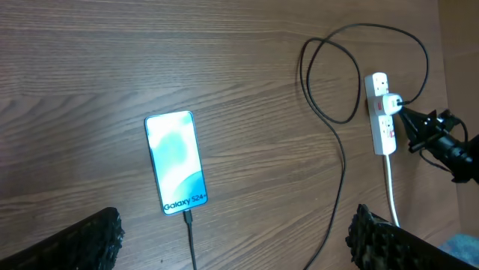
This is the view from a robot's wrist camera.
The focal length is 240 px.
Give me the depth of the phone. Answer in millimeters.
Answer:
388 millimetres.
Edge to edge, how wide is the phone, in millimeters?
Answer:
73 millimetres.
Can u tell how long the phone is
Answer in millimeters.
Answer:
159 millimetres.
